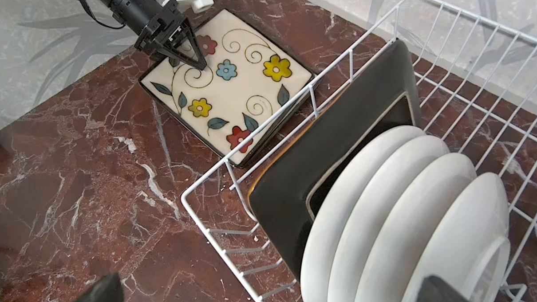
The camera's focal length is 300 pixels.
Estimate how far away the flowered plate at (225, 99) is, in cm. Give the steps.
Physical span ≈ 20.5 cm
Edges: (181, 120), (269, 40)
Span in pixels = √((269 − 181)² + (120 − 40)²) = 119 px
Distance from the camera = focal length × physical span / span in pixels = 300 × 20.5 / 119 = 51.7 cm
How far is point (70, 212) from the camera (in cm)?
45.2
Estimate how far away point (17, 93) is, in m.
0.611
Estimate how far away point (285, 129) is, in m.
0.491
